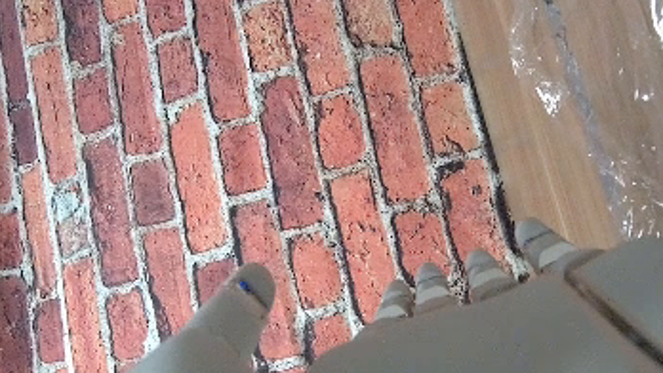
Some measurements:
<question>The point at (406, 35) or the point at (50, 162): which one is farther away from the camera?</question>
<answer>The point at (50, 162)</answer>
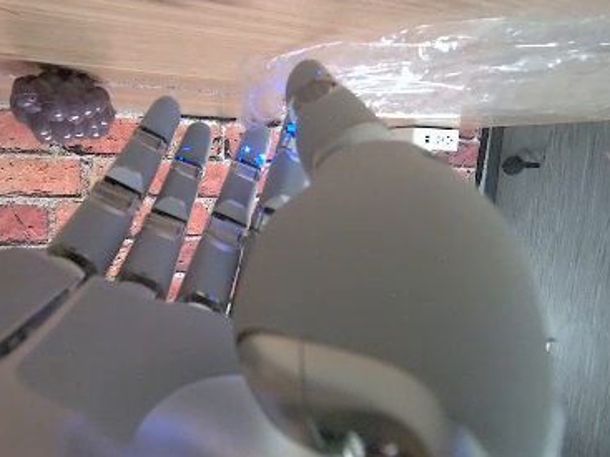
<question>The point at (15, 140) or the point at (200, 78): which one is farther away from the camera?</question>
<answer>The point at (15, 140)</answer>
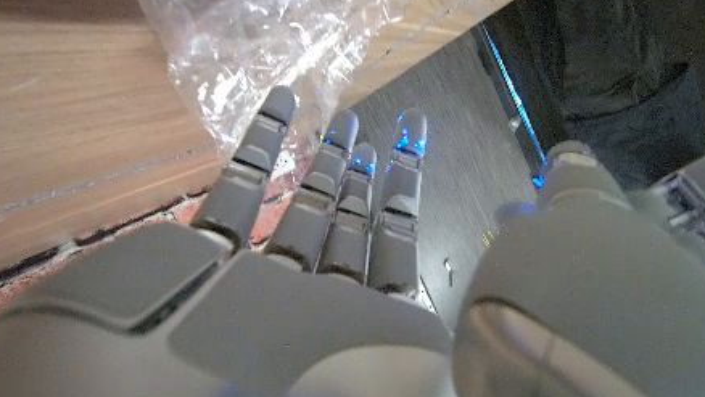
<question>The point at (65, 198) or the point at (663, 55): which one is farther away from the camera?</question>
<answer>The point at (663, 55)</answer>
